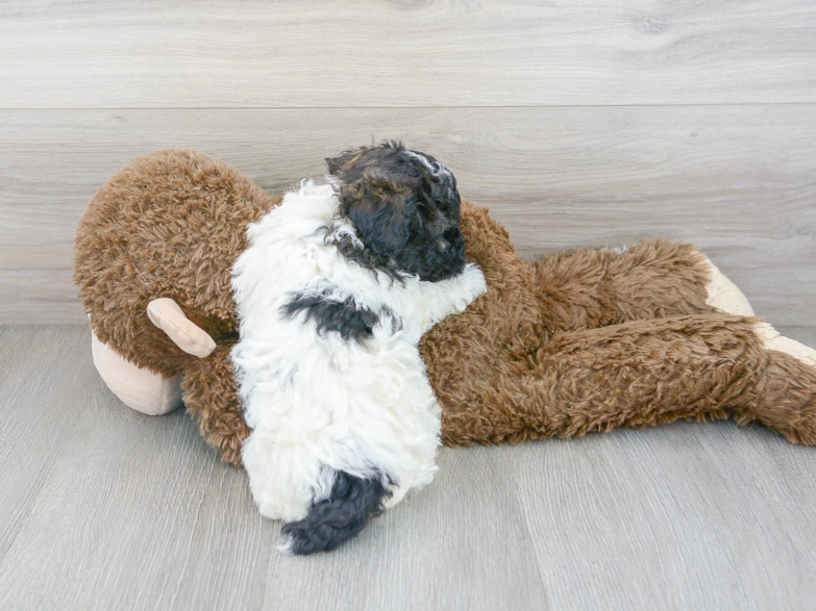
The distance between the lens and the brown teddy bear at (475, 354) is 65.6 centimeters.
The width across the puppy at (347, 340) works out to 12.7 centimeters.
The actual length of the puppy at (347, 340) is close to 29.0 centimeters.
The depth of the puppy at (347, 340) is 58.0 centimeters.
